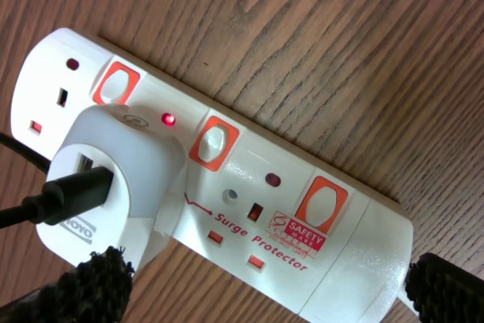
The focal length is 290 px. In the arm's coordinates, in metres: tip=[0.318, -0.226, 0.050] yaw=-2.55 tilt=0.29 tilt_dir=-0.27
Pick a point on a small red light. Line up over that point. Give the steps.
Small red light: pixel (168, 118)
Spot straight below the gripper: (290, 225)
Gap right in the picture: about -0.057 m
Gap up in the picture: about 0.044 m
Picture right, in the arm's axes = (cos(yaw), sin(yaw)) = (cos(-2.55), sin(-2.55)) = (-0.830, -0.558)
Picture up, in the arm's axes = (-sin(yaw), cos(yaw)) = (0.558, -0.830)
Move = gap right * picture right + gap up * picture up = -0.057 * (-0.830, -0.558) + 0.044 * (0.558, -0.830) = (0.072, -0.005) m
Goal = tip + move = (0.318, -0.226) + (0.072, -0.005) = (0.390, -0.231) m
Length of the move = sqrt(0.072^2 + (-0.005)^2) = 0.072 m
Lined up before moving (within 0.02 m)? 0.072 >= 0.02, so no
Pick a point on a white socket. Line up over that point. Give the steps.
White socket: pixel (261, 206)
Spot straight below the gripper: (290, 225)
Gap right in the picture: about -0.013 m
Gap up in the picture: about 0.008 m
Picture right, in the arm's axes = (cos(yaw), sin(yaw)) = (cos(-2.55), sin(-2.55)) = (-0.830, -0.558)
Picture up, in the arm's axes = (-sin(yaw), cos(yaw)) = (0.558, -0.830)
Move = gap right * picture right + gap up * picture up = -0.013 * (-0.830, -0.558) + 0.008 * (0.558, -0.830) = (0.015, 0.001) m
Goal = tip + move = (0.318, -0.226) + (0.015, 0.001) = (0.333, -0.225) m
Length of the move = sqrt(0.015^2 + 0.001^2) = 0.015 m
Lined up before moving (within 0.02 m)? 0.015 < 0.02, so yes
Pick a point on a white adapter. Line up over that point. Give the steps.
White adapter: pixel (153, 166)
Spot straight below the gripper: (290, 225)
Gap right in the picture: about -0.046 m
Gap up in the picture: about 0.030 m
Picture right, in the arm's axes = (cos(yaw), sin(yaw)) = (cos(-2.55), sin(-2.55)) = (-0.830, -0.558)
Picture up, in the arm's axes = (-sin(yaw), cos(yaw)) = (0.558, -0.830)
Move = gap right * picture right + gap up * picture up = -0.046 * (-0.830, -0.558) + 0.030 * (0.558, -0.830) = (0.055, 0.001) m
Goal = tip + move = (0.318, -0.226) + (0.055, 0.001) = (0.373, -0.225) m
Length of the move = sqrt(0.055^2 + 0.001^2) = 0.055 m
Lined up before moving (within 0.02 m)? 0.055 >= 0.02, so no
